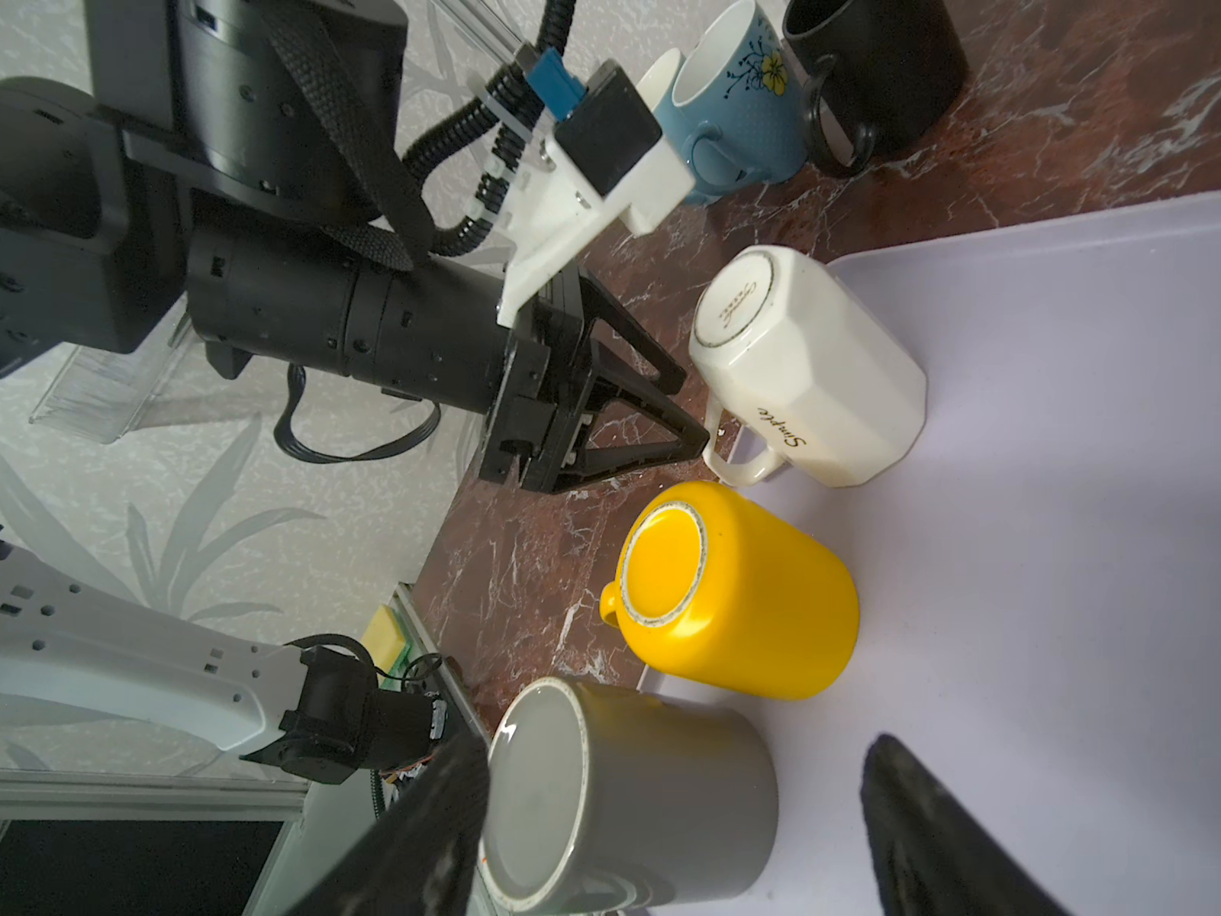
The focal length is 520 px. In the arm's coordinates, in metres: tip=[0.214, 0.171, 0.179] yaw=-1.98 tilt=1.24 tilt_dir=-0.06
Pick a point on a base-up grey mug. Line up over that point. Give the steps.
Base-up grey mug: pixel (633, 796)
Going straight down, the gripper lands at: (979, 804)
Error right in the picture ~ -0.091 m
Error up in the picture ~ 0.003 m
Picture right, in the arm's axes = (cos(yaw), sin(yaw)) = (cos(-1.98), sin(-1.98)) = (-0.398, -0.917)
Picture up, in the arm's axes = (-sin(yaw), cos(yaw)) = (0.917, -0.398)
Move = error right * picture right + error up * picture up = -0.091 * (-0.398, -0.917) + 0.003 * (0.917, -0.398) = (0.039, 0.082) m
Goal = tip + move = (0.214, 0.171) + (0.039, 0.082) = (0.253, 0.253) m
Distance to move = sqrt(0.039**2 + 0.082**2) = 0.091 m
Lined up before moving (within 0.02 m)? 0.091 >= 0.02, so no
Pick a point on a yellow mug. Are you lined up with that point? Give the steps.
Yellow mug: pixel (729, 599)
Going straight down, the gripper lands at: (979, 804)
Error right in the picture ~ -0.039 m
Error up in the picture ~ 0.060 m
Picture right, in the arm's axes = (cos(yaw), sin(yaw)) = (cos(-1.98), sin(-1.98)) = (-0.398, -0.917)
Picture up, in the arm's axes = (-sin(yaw), cos(yaw)) = (0.917, -0.398)
Move = error right * picture right + error up * picture up = -0.039 * (-0.398, -0.917) + 0.060 * (0.917, -0.398) = (0.071, 0.012) m
Goal = tip + move = (0.214, 0.171) + (0.071, 0.012) = (0.285, 0.183) m
Distance to move = sqrt(0.071**2 + 0.012**2) = 0.072 m
Lined up (within 0.02 m)? 0.072 >= 0.02, so no
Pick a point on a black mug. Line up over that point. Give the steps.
Black mug: pixel (881, 55)
Going straight down, the gripper lands at: (979, 804)
Error right in the picture ~ 0.087 m (measured in the arm's xy plane; from this camera angle, the point appears left of the landing spot)
Error up in the picture ~ 0.350 m
Picture right, in the arm's axes = (cos(yaw), sin(yaw)) = (cos(-1.98), sin(-1.98)) = (-0.398, -0.917)
Picture up, in the arm's axes = (-sin(yaw), cos(yaw)) = (0.917, -0.398)
Move = error right * picture right + error up * picture up = 0.087 * (-0.398, -0.917) + 0.350 * (0.917, -0.398) = (0.286, -0.219) m
Goal = tip + move = (0.214, 0.171) + (0.286, -0.219) = (0.500, -0.048) m
Distance to move = sqrt(0.286**2 + (-0.219)**2) = 0.360 m
Lined up before moving (within 0.02 m)? 0.360 >= 0.02, so no
